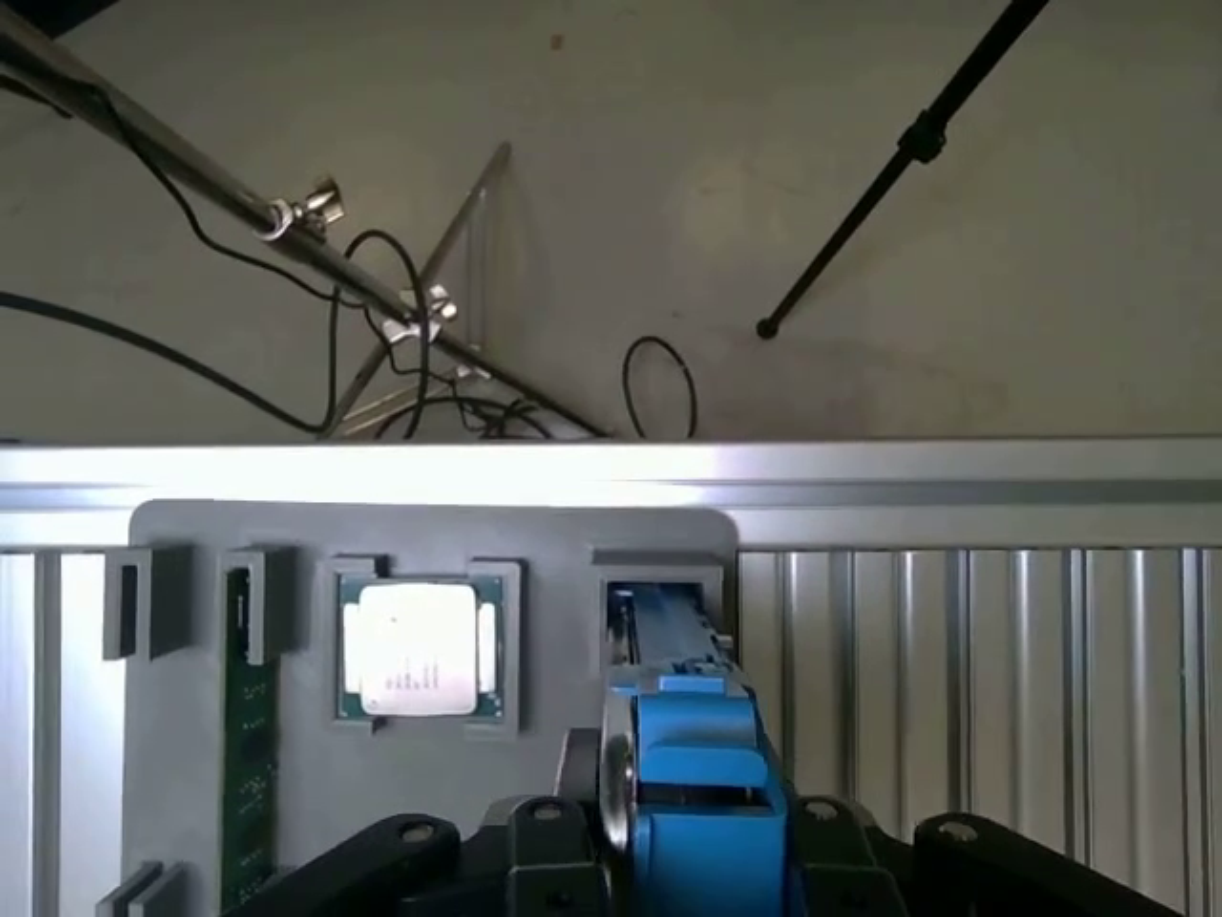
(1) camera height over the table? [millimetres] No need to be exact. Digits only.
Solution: 257
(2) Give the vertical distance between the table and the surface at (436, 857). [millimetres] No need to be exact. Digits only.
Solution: 163
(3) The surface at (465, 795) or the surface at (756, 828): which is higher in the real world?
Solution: surface at (756, 828)
